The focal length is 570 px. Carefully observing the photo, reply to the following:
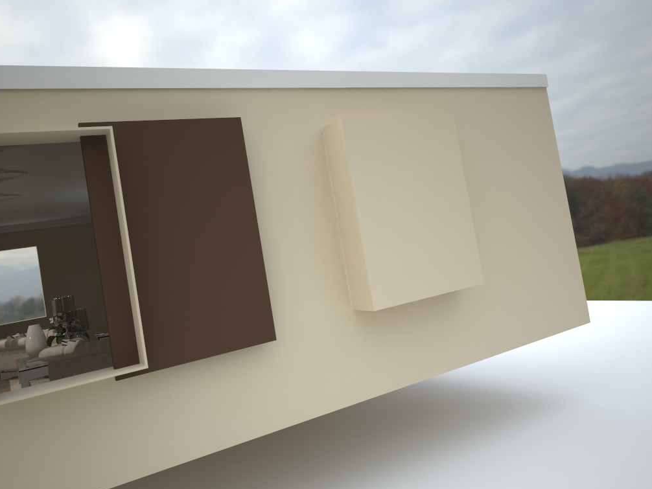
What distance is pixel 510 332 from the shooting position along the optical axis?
4.96 meters

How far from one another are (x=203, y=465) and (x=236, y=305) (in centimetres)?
262

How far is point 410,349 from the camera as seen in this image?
14.5ft

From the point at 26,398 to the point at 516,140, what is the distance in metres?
4.33

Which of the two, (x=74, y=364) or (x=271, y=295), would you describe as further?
(x=74, y=364)

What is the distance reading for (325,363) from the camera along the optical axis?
405cm

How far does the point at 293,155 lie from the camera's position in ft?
13.3

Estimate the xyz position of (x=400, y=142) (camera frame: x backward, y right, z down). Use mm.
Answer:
(-4183, 545, -753)

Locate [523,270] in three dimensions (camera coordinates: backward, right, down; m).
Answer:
(-5.10, 1.75, 0.23)

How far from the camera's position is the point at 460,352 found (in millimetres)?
4663

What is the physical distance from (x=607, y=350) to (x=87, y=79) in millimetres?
6570

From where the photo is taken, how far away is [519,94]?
5.29 m

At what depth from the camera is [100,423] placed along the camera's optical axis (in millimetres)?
3305

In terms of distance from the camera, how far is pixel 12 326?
10513 millimetres

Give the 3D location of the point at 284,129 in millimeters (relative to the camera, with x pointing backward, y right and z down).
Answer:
(-4029, -296, -813)

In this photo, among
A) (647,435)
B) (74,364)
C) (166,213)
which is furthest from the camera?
(74,364)

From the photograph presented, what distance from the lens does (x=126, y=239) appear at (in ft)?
10.4

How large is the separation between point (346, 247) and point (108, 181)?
5.52 ft

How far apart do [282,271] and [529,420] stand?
2864 mm

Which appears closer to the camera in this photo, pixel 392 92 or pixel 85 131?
pixel 85 131

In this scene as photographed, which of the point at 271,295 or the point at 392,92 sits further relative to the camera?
the point at 392,92

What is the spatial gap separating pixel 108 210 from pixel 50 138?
0.50 m

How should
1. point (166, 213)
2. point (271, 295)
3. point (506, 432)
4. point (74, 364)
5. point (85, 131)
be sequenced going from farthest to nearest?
1. point (74, 364)
2. point (506, 432)
3. point (271, 295)
4. point (166, 213)
5. point (85, 131)
